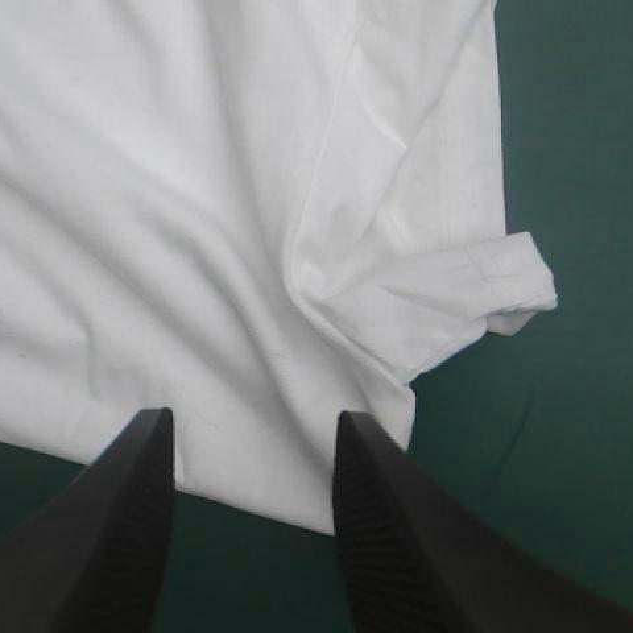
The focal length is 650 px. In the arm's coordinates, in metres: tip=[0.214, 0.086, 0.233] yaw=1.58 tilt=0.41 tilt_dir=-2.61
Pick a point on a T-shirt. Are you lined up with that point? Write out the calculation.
T-shirt: pixel (90, 224)
Where the gripper would land: (316, 372)
Error right in the picture ≈ -0.101 m
Error up in the picture ≈ 0.055 m
Picture right, in the arm's axes = (cos(yaw), sin(yaw)) = (cos(1.58), sin(1.58)) = (-0.009, 1.000)
Picture up, in the arm's axes = (-sin(yaw), cos(yaw)) = (-1.000, -0.009)
Move = error right × picture right + error up × picture up = -0.101 × (-0.009, 1.000) + 0.055 × (-1.000, -0.009) = (-0.054, -0.101) m
New position = tip + move = (0.214, 0.086) + (-0.054, -0.101) = (0.160, -0.015) m
Length of the move = √((-0.054)² + (-0.101)²) = 0.115 m
Lined up (within 0.02 m)? 0.115 ≥ 0.02, so no
